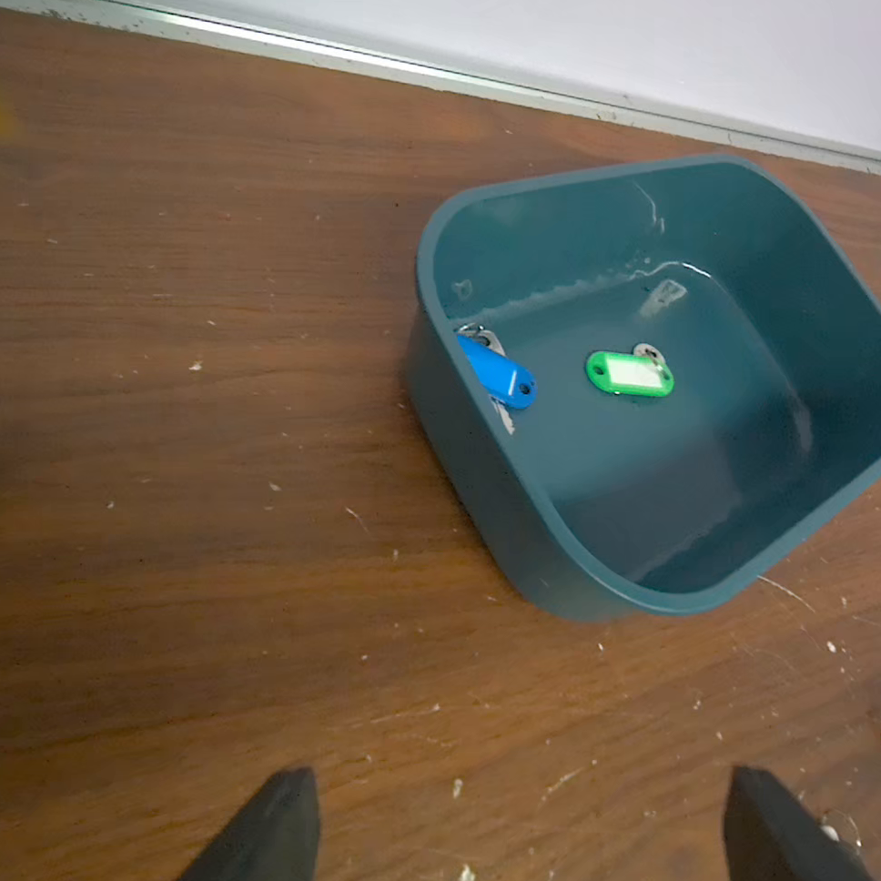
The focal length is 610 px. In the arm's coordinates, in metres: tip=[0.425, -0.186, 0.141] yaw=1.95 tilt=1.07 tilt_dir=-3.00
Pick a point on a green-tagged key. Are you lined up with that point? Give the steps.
Green-tagged key: at (627, 375)
Where the gripper would land if it went straight down: (352, 807)
Gap right in the image ≈ 0.112 m
Gap up in the image ≈ 0.177 m
Image right, in the arm's axes = (cos(yaw), sin(yaw)) = (cos(1.95), sin(1.95)) = (-0.370, 0.929)
Image up, in the arm's axes = (-sin(yaw), cos(yaw)) = (-0.929, -0.370)
Move = gap right · image right + gap up · image up = 0.112 · (-0.370, 0.929) + 0.177 · (-0.929, -0.370) = (-0.206, 0.039) m
Target = tip + move = (0.425, -0.186) + (-0.206, 0.039) = (0.219, -0.147) m
Length of the move = √((-0.206)² + 0.039²) = 0.210 m
Lined up (within 0.02 m)? 0.210 ≥ 0.02, so no
